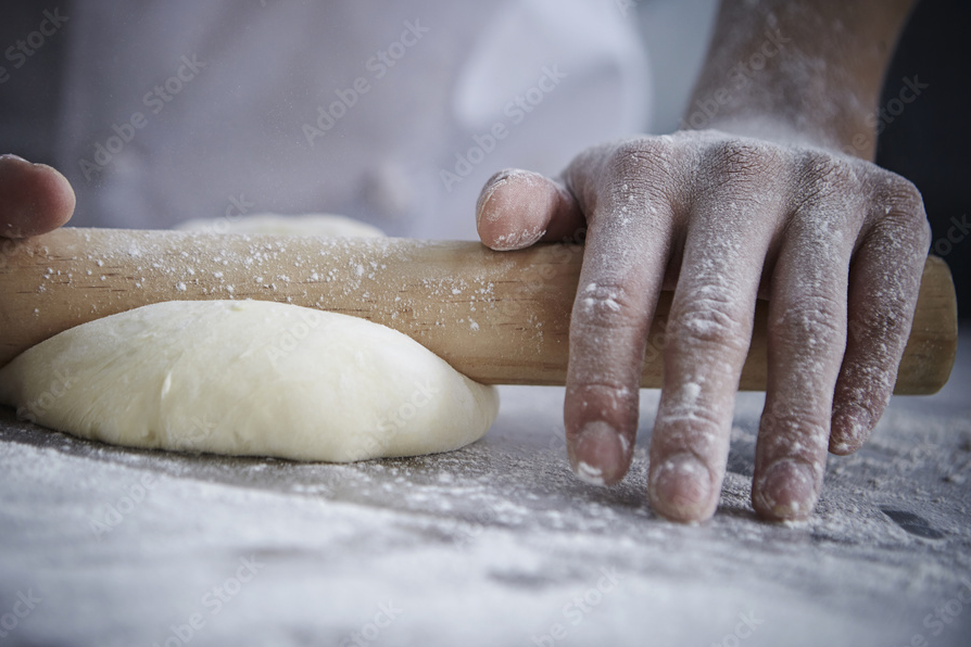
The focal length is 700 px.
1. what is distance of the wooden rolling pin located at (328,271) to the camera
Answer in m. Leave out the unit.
0.252
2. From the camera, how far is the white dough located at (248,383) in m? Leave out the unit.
0.221
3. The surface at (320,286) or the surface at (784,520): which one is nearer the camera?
surface at (784,520)
